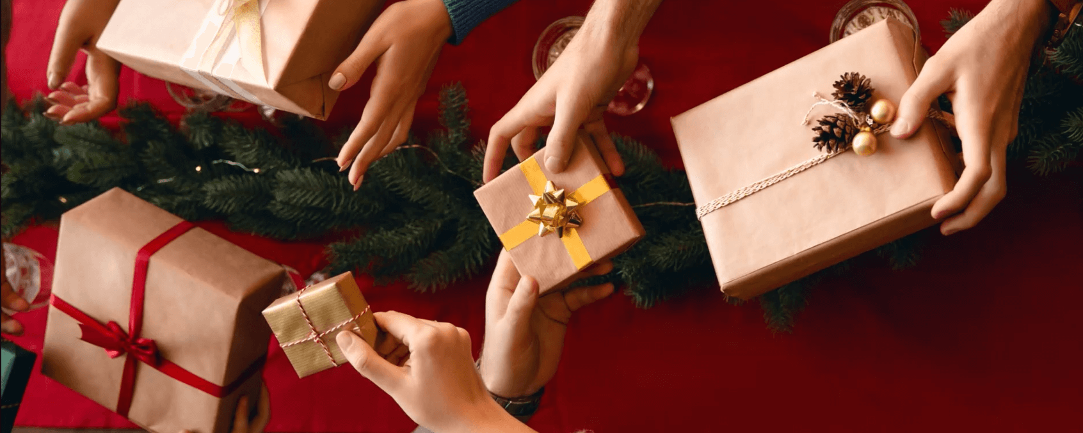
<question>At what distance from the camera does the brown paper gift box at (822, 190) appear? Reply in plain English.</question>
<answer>Close to 0.702m.</answer>
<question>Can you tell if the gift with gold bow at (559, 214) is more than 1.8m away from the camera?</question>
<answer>nope</answer>
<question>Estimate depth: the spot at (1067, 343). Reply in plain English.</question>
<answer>Roughly 0.943m from the viewpoint.</answer>
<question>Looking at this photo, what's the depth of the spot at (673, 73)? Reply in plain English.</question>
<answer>Roughly 1.033m from the viewpoint.</answer>
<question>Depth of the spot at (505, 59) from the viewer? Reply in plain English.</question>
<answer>Its depth is about 1.088m.</answer>
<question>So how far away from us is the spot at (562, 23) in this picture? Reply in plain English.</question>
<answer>Looks like 1.065m.</answer>
